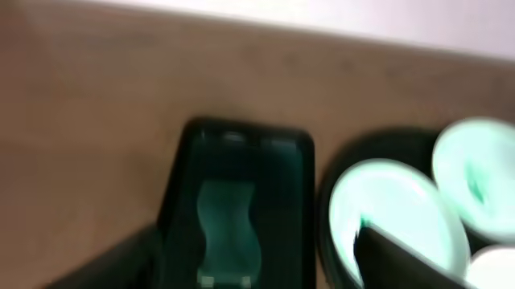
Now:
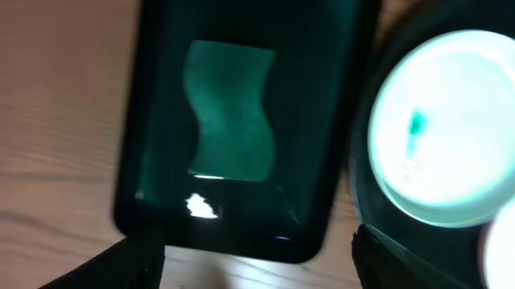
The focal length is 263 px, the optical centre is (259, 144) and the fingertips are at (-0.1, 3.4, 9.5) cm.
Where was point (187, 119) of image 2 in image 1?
[197, 235]
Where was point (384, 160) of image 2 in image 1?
[349, 257]
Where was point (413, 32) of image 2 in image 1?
[340, 165]
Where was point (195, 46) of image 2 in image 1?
[204, 183]
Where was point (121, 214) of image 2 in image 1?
out of view
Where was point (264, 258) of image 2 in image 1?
out of view
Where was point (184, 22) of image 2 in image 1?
[198, 170]
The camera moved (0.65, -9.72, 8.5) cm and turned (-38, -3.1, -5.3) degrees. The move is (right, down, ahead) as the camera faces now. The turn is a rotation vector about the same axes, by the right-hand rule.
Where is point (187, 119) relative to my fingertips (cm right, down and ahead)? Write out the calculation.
In image 1: (197, 235)
Lens distortion: small
Corrected for the turn = (197, 235) rotated by (38, 3.1, 5.3) degrees = (212, 48)
Shift in y = 48 - 119 = -71 px
Pixels from centre = 48 - 144 = -96 px
Depth = (focal length * move down - pixels from centre * move ahead) / shift = (263 * (-9.72) - (-96) * 8.5) / (-71) = (-2556.36 - (-816)) / (-71) = -1740.36 / (-71) = 24.5 cm
Right of the camera = (x - centre x) * depth / focal length = (187 - 259) * 24.5 / 263 = -6.7 cm
Down from the camera = (y - centre y) * depth / focal length = (119 - 144) * 24.5 / 263 = -2.3 cm
Offset = (right, down, depth) - fingertips = (-6.7, -2.3, 24.5) - (-0.1, 3.4, 9.5) = (-6.6, -5.7, 15.0) cm
Between the fingers? no
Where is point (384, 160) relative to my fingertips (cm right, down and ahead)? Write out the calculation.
In image 1: (349, 257)
Lens distortion: small
Corrected for the turn = (349, 257) rotated by (38, 3.1, 5.3) degrees = (357, 84)
Shift in y = 84 - 160 = -76 px
Pixels from centre = 84 - 144 = -60 px
Depth = (focal length * move down - pixels from centre * move ahead) / shift = (263 * (-9.72) - (-60) * 8.5) / (-76) = (-2556.36 - (-510)) / (-76) = -2046.36 / (-76) = 26.9 cm
Right of the camera = (x - centre x) * depth / focal length = (384 - 259) * 26.9 / 263 = 12.8 cm
Down from the camera = (y - centre y) * depth / focal length = (160 - 144) * 26.9 / 263 = 1.6 cm
Offset = (right, down, depth) - fingertips = (12.8, 1.6, 26.9) - (-0.1, 3.4, 9.5) = (12.9, -1.8, 17.4) cm
Between the fingers? no
